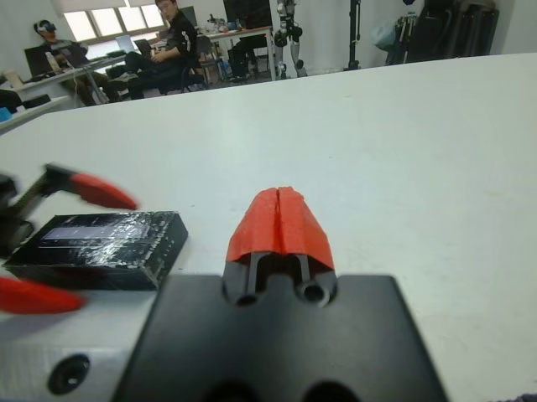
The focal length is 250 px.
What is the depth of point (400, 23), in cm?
226.6
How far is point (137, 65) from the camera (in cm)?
235.8
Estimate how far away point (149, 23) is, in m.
3.615
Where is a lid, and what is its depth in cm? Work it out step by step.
Pixel: (101, 243)
Edges: (17, 250), (180, 250)
Size in pixels = 180 - 17 = 163 px
Real size ~ 11.1 cm
Depth = focal length * real size / size in pixels = 250 * 11.1 / 163 = 17.0 cm
